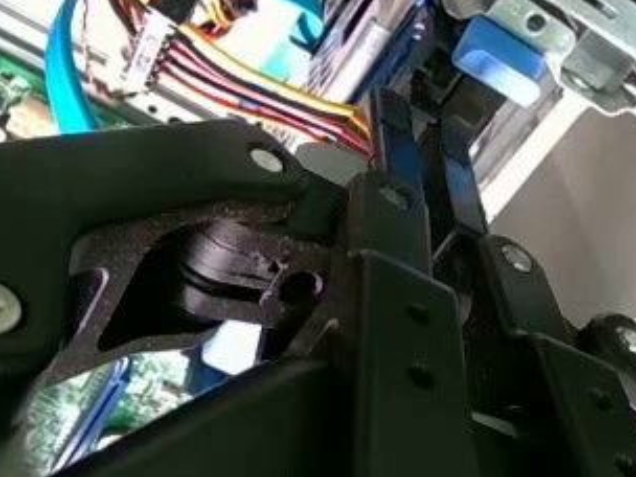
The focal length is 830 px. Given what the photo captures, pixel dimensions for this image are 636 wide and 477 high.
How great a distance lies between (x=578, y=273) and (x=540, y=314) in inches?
5.20

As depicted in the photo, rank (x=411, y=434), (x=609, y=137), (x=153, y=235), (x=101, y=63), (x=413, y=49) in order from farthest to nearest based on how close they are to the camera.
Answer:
(x=101, y=63), (x=609, y=137), (x=413, y=49), (x=153, y=235), (x=411, y=434)

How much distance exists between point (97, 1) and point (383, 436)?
0.862 ft

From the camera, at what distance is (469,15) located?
149mm

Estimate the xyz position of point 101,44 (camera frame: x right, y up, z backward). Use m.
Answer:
(-0.080, 0.072, -0.310)

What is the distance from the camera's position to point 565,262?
249mm

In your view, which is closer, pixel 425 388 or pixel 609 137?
pixel 425 388

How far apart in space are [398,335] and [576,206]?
0.620 ft

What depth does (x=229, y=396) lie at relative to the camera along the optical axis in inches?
3.18

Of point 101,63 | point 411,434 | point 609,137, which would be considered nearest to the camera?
point 411,434

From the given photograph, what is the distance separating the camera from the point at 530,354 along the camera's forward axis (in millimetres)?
100

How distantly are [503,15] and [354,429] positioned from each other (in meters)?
0.10

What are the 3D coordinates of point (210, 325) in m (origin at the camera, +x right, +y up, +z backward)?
(-0.015, -0.012, -0.116)

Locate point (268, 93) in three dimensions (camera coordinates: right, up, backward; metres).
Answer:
(-0.009, 0.027, -0.156)

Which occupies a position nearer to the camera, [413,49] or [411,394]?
[411,394]

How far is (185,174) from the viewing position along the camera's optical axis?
0.331ft

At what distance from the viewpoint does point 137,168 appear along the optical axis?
98mm

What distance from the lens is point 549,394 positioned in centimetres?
9.2

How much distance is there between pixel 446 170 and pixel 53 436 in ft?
1.09

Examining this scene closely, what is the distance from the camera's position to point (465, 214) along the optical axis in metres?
0.13

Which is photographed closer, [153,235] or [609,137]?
[153,235]

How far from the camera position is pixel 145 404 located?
403 mm

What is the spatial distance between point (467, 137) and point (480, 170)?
1.0cm
